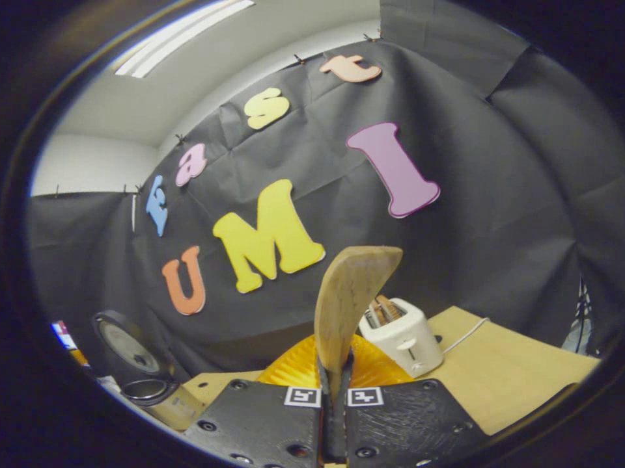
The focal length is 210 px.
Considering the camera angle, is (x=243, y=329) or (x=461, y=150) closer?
(x=461, y=150)

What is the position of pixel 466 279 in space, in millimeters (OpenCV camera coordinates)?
(444, 138, 490)

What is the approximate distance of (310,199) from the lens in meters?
0.646

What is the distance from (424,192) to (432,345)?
1.435 ft

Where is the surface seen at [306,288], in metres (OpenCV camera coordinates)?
(-0.018, 0.187, 0.631)

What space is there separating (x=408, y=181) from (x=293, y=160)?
0.382m

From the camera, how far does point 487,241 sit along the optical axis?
0.450 metres

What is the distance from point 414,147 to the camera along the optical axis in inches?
21.00

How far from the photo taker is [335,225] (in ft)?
2.001

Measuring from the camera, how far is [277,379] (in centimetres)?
7.7

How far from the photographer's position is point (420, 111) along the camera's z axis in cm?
52.3

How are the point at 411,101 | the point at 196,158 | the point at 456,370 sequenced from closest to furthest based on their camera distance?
the point at 456,370
the point at 411,101
the point at 196,158

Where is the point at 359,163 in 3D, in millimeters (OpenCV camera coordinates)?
(133, -241, 594)

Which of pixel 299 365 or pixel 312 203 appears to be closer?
pixel 299 365

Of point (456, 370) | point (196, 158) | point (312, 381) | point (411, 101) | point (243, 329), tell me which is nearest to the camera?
point (312, 381)

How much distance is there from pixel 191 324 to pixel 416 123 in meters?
1.290

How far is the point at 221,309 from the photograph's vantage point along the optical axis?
74.9 centimetres

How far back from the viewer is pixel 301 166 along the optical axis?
67.6 cm

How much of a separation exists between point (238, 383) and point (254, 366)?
855 mm

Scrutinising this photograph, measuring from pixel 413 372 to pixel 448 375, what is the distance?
0.073m

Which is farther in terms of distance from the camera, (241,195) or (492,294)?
(241,195)

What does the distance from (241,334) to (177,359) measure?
720 mm

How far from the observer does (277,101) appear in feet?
2.511
